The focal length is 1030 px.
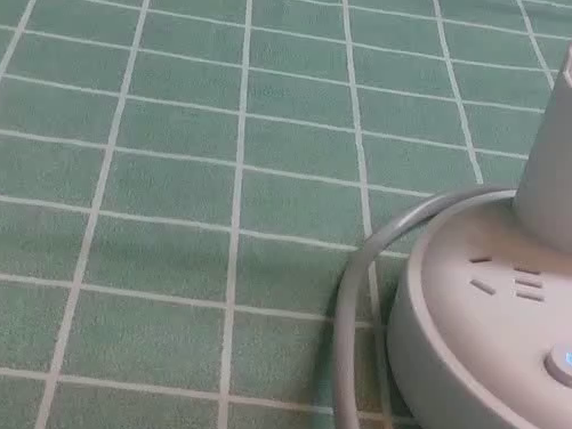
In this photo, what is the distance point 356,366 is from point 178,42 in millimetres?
214

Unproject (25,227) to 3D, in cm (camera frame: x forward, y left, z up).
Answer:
(35.2, 8.8, -0.5)

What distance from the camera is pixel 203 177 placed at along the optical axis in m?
0.393

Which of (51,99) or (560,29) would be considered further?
(560,29)

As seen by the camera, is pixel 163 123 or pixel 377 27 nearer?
pixel 163 123

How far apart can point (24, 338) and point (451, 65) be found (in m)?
0.273

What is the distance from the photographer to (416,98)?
47.2cm

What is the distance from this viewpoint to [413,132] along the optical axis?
446mm

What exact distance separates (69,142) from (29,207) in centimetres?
4.5

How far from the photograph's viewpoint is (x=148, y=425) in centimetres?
28.9

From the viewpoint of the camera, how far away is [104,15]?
48.6 cm

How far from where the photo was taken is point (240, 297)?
340 mm

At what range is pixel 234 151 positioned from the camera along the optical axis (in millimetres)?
412

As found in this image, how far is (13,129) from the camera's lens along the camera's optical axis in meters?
0.400

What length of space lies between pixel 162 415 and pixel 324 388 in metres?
0.051

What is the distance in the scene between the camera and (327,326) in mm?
334

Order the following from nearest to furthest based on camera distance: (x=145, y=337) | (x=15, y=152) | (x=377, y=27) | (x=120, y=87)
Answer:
1. (x=145, y=337)
2. (x=15, y=152)
3. (x=120, y=87)
4. (x=377, y=27)

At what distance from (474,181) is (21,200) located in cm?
18.0

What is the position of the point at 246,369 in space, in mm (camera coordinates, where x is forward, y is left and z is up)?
(312, 12, -47)

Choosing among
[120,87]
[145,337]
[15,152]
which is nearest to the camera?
[145,337]

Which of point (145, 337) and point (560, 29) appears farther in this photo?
point (560, 29)

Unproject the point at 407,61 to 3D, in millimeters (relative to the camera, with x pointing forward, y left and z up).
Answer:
(500, -59, 74)
